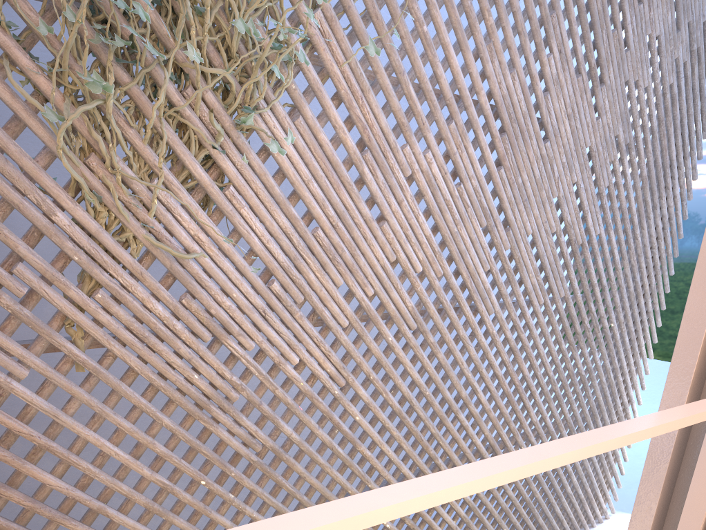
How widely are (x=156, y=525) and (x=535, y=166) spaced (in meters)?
2.68

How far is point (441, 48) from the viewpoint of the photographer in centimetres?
409

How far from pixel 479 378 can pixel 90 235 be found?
1.90 meters

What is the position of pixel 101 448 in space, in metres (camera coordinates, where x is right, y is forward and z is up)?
(-0.71, 1.53, -0.48)

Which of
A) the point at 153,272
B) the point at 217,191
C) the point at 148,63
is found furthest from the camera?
the point at 153,272

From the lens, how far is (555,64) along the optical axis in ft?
9.40

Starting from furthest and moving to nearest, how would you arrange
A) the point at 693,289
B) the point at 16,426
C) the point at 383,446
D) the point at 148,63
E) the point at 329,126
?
the point at 329,126
the point at 383,446
the point at 148,63
the point at 16,426
the point at 693,289

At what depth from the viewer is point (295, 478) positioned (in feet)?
11.8

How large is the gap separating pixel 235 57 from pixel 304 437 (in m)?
2.39

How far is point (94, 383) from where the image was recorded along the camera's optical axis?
5.20ft

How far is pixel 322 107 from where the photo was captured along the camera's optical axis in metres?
2.05

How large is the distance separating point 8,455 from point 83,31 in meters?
0.99

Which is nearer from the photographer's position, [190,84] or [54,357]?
[190,84]

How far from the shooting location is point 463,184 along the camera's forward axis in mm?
2533

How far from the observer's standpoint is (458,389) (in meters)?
2.63

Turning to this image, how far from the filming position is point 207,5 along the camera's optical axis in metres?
1.70

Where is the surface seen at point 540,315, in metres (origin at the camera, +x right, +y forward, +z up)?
(0.95, 3.02, -0.24)

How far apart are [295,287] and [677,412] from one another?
5.38 ft

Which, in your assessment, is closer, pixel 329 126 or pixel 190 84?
pixel 190 84

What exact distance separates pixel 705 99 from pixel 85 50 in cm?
363

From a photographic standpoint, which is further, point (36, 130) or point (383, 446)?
point (383, 446)

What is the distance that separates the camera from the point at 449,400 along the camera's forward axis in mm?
2582

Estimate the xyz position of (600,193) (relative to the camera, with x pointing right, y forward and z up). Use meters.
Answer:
(1.27, 3.29, 0.33)
